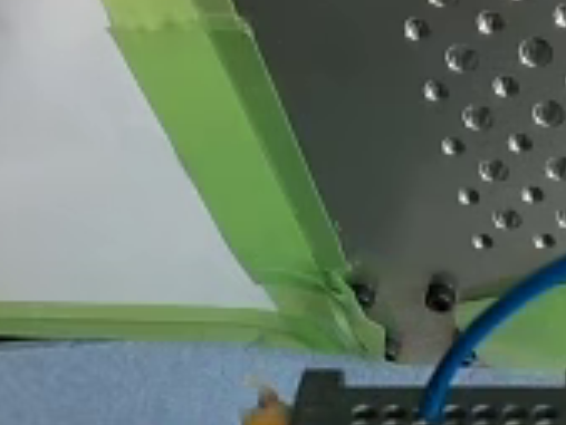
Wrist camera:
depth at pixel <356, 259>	0.35 metres.
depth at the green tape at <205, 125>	0.33 metres.
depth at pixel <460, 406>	0.13 metres.
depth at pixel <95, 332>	0.45 metres.
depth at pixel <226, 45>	0.30 metres.
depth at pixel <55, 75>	0.33 metres.
